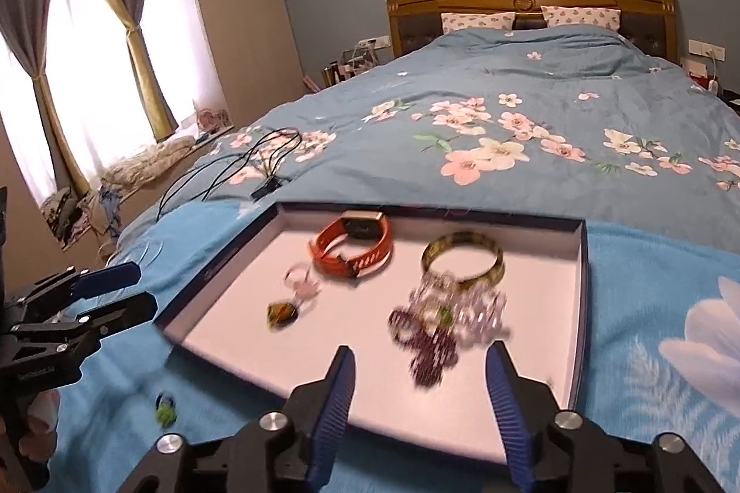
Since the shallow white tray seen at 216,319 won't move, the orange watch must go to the left in the image to meet it.
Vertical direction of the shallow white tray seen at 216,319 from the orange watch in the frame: down
